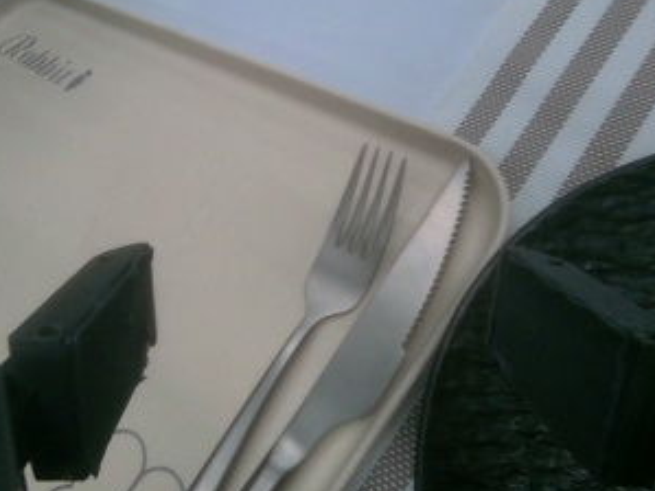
the point at (467, 147) range from camera: 0.18 m
depth reading for the point at (463, 12): 0.23 m
farther target (the point at (266, 207), the point at (347, 461)): The point at (266, 207)
viewer distance to the point at (535, 31): 0.22 m
the point at (550, 58) camera depth: 0.21 m
the point at (535, 31) ↔ the point at (220, 110) distance: 0.15 m
measured distance the point at (550, 58) to the point at (463, 12): 0.05 m
